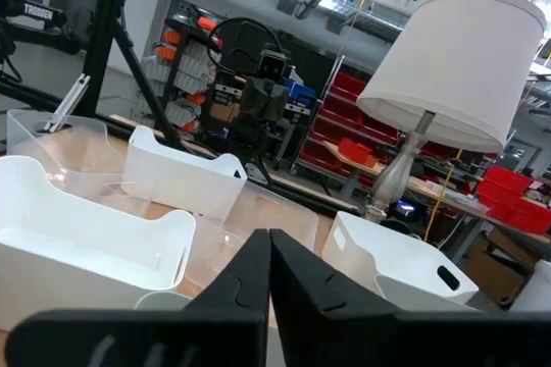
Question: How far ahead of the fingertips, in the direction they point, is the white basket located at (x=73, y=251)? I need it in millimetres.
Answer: Close to 204mm.

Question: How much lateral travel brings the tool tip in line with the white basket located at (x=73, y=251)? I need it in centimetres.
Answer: 17.8cm to the left, approximately.

